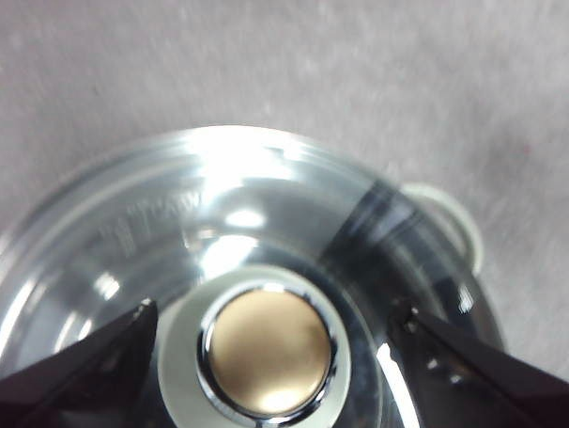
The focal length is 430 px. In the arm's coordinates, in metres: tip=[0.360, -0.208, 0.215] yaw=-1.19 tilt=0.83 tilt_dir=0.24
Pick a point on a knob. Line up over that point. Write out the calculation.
Knob: at (267, 362)
Going straight down, the gripper lands at: (272, 318)
Gap right in the picture: about -0.001 m
Gap up in the picture: about -0.014 m
Picture right, in the arm's axes = (cos(yaw), sin(yaw)) = (cos(-1.19), sin(-1.19)) = (0.372, -0.928)
Picture up, in the arm's axes = (-sin(yaw), cos(yaw)) = (0.928, 0.372)
Move = gap right * picture right + gap up * picture up = -0.001 * (0.372, -0.928) + (-0.014) * (0.928, 0.372) = (-0.013, -0.004) m
New position = tip + move = (0.360, -0.208) + (-0.013, -0.004) = (0.347, -0.212) m
Distance to move = sqrt((-0.013)^2 + (-0.004)^2) = 0.014 m
Lined up before the move (within 0.02 m)? 0.014 < 0.02, so yes
